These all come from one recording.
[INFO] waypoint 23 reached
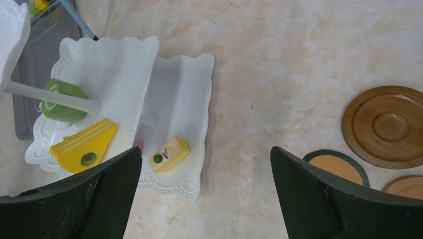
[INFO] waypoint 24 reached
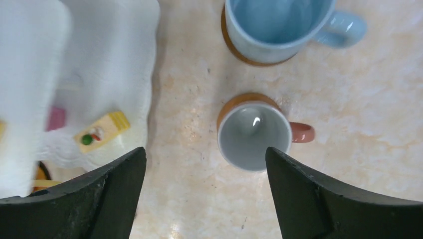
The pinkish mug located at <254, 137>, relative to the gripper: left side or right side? Right
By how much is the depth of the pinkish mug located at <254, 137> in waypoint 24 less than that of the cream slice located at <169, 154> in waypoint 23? 0.056 meters
